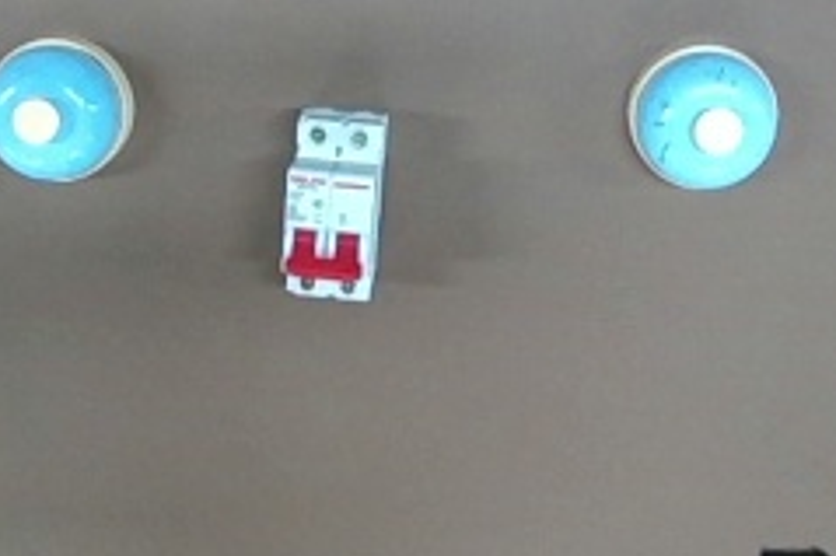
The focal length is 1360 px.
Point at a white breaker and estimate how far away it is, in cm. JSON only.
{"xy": [337, 176], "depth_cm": 54.8}
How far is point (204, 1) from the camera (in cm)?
60.0
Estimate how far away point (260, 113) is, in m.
0.607
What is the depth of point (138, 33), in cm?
60.3
